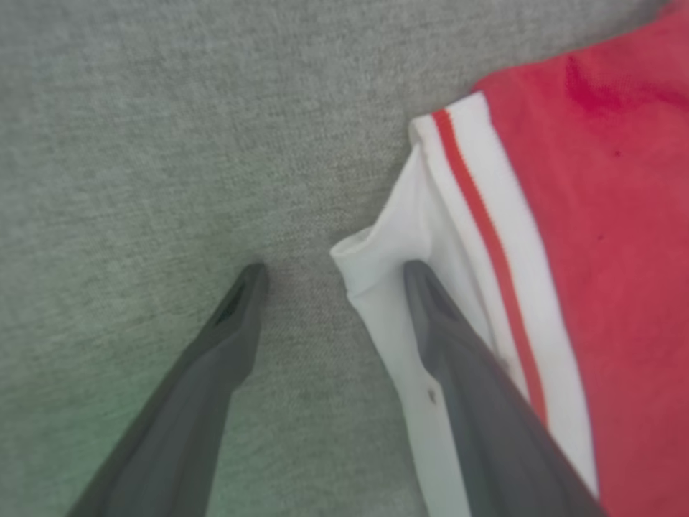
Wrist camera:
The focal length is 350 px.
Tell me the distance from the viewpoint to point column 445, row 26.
Approximately 0.085m.

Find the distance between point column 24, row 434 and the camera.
Approximately 0.086m.

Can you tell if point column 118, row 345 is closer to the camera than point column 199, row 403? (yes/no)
No.

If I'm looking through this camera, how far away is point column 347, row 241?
Approximately 0.089m.

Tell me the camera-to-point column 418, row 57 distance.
Approximately 0.085m.

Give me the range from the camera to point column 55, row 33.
Approximately 0.074m.

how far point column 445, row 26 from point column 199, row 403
Approximately 0.101m.

